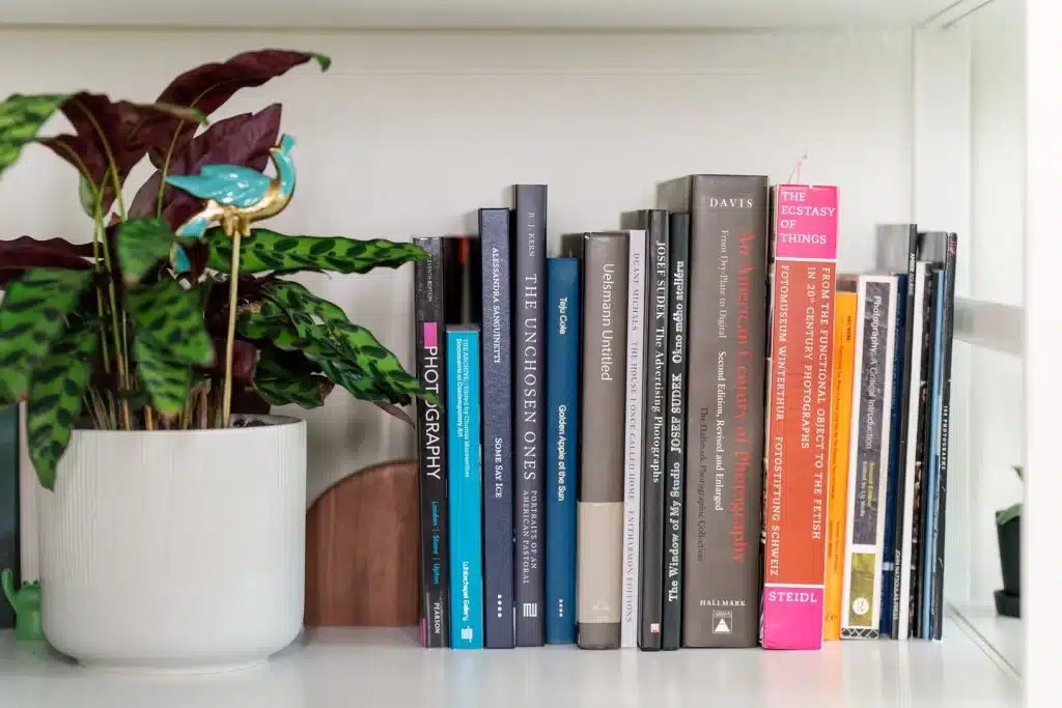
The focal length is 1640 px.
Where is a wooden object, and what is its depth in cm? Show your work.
Position in the image: (365, 549)
Endpoints: (351, 624), (385, 462)
Apparent span = sqrt((385 - 351)^2 + (624 - 462)^2) = 166 px
Real span: about 11.8 cm
Depth = focal length * real span / apparent span = 1640 * 11.8 / 166 = 116.6 cm
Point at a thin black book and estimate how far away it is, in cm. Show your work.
Position in the image: (530, 411)
Endpoints: (527, 185), (530, 644)
Apparent span = sqrt((530 - 527)^2 + (644 - 185)^2) = 459 px
Real span: about 30.8 cm
Depth = focal length * real span / apparent span = 1640 * 30.8 / 459 = 110.0 cm
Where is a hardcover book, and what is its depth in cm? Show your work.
Position in the image: (724, 404)
Endpoints: (721, 647), (724, 175)
Apparent span = sqrt((724 - 721)^2 + (647 - 175)^2) = 472 px
Real span: about 31.7 cm
Depth = focal length * real span / apparent span = 1640 * 31.7 / 472 = 110.1 cm
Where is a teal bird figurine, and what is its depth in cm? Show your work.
Position in the image: (235, 220)
Endpoints: (223, 424), (284, 135)
Apparent span = sqrt((284 - 223)^2 + (424 - 135)^2) = 295 px
Real span: about 18.3 cm
Depth = focal length * real span / apparent span = 1640 * 18.3 / 295 = 101.7 cm
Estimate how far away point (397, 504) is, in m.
1.177
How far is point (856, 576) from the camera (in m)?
1.131
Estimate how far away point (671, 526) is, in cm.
110.7
